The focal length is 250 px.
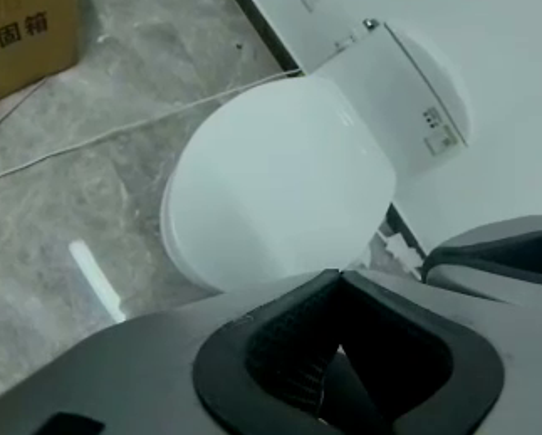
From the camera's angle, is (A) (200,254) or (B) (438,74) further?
(B) (438,74)

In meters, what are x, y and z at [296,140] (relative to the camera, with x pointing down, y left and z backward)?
(-0.130, -0.040, -0.418)

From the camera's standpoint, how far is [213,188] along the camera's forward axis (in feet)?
1.177

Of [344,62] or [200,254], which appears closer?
[200,254]

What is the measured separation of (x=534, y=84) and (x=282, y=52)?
39.59 inches

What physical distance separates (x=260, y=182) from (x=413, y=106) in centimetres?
40.7

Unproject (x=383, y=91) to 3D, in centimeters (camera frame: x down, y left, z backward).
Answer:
(-29.1, -25.9, -50.3)

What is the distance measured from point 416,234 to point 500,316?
45.28 inches

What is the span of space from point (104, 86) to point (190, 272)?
718 mm

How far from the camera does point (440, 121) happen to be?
1.528 feet

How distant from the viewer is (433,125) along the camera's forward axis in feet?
1.573

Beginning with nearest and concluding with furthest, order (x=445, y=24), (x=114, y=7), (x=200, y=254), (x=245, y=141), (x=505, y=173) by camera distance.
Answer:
1. (x=200, y=254)
2. (x=245, y=141)
3. (x=445, y=24)
4. (x=505, y=173)
5. (x=114, y=7)

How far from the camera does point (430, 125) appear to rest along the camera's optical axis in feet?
1.587

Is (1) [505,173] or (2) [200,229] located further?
(1) [505,173]

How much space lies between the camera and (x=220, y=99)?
0.883m

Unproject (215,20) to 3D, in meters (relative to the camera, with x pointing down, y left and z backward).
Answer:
(-0.846, 0.296, -0.933)

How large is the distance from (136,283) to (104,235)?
14.3 cm

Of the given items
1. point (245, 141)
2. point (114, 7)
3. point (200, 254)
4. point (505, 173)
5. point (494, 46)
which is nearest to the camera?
point (200, 254)

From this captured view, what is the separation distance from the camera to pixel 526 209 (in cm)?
63.0

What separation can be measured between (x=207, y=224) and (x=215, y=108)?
66.0 cm

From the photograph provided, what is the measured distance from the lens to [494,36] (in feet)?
1.355

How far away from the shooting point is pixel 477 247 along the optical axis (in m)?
0.107

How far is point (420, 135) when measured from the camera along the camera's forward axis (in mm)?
509
